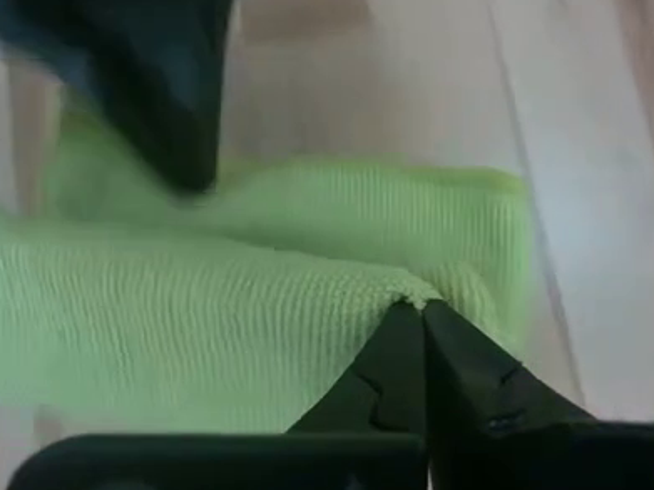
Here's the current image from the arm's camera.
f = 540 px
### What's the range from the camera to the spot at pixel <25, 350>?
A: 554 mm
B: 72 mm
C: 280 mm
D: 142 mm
D: 142 mm

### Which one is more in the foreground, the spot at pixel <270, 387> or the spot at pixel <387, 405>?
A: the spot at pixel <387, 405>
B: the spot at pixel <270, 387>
A: the spot at pixel <387, 405>

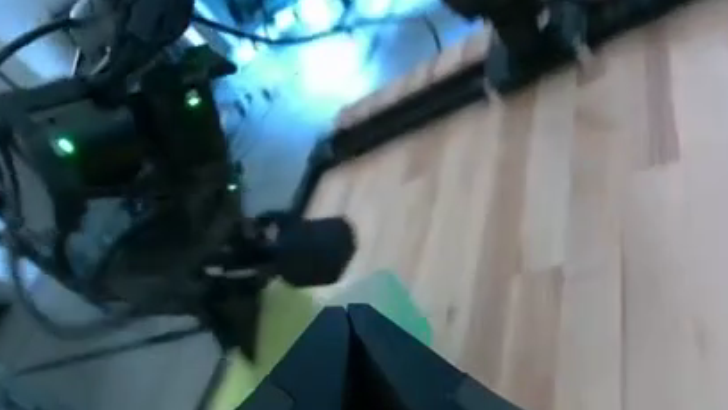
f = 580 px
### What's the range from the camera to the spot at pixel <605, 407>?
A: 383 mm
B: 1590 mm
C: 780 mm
A: 383 mm

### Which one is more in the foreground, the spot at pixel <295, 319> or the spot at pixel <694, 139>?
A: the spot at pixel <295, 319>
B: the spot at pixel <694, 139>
A: the spot at pixel <295, 319>

